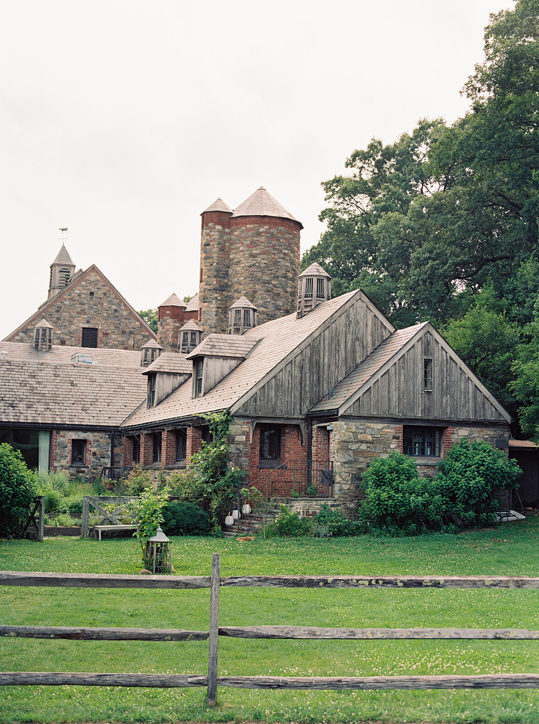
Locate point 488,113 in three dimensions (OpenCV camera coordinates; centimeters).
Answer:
(941, -1064, 3356)

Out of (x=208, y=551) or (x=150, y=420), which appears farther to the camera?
(x=150, y=420)

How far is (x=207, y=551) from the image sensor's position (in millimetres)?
18422

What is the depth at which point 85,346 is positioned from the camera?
4953 cm

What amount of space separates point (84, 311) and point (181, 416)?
22695 mm

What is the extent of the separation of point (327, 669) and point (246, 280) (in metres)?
32.5

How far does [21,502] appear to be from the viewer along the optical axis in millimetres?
19922

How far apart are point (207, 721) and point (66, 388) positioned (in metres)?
32.7

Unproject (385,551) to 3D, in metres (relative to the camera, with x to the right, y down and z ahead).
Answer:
(2.79, 4.56, 18.83)

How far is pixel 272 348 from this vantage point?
1145 inches

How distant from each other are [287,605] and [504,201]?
29938mm

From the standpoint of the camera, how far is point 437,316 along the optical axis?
1609 inches

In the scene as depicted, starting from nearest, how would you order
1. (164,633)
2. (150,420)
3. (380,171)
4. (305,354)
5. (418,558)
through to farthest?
(164,633) < (418,558) < (305,354) < (150,420) < (380,171)

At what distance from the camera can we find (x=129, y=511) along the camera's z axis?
74.6 ft

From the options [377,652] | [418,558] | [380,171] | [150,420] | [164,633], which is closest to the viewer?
[164,633]

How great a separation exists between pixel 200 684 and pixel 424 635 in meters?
2.05

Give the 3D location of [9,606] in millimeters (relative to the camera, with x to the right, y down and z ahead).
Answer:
(-3813, 3577, 11469)

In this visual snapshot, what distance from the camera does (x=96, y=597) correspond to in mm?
12273

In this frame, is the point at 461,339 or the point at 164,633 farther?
the point at 461,339

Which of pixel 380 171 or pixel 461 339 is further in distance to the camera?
pixel 380 171

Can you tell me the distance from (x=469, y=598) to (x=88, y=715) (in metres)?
7.42

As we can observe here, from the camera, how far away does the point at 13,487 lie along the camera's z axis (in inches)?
778

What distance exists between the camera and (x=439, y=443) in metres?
26.2
